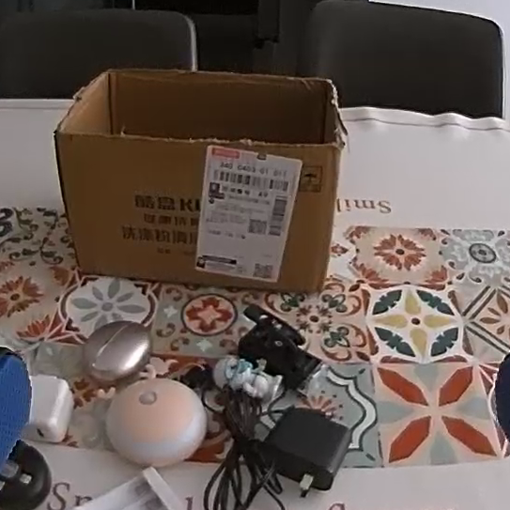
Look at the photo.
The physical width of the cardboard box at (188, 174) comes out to 23.5cm.
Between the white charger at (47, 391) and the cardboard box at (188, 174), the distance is 20.3cm.
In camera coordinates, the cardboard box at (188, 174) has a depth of 46.4cm.
